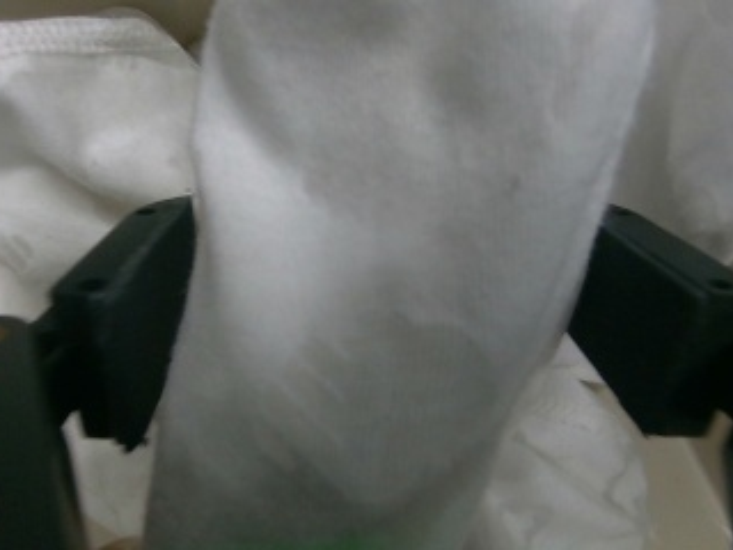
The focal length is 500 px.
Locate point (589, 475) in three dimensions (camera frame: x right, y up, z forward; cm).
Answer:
(5.1, -4.6, 11.6)

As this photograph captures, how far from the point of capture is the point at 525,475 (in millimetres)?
107

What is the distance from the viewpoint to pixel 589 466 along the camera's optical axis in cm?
11.5

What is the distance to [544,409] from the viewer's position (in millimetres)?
111

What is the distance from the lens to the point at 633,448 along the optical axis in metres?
0.120

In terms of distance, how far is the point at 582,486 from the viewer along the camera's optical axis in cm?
11.5

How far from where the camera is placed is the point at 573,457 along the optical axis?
113 millimetres

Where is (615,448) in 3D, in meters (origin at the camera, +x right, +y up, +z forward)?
(0.057, -0.040, 0.116)

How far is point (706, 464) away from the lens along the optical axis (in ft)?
0.444

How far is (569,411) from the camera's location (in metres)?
0.112
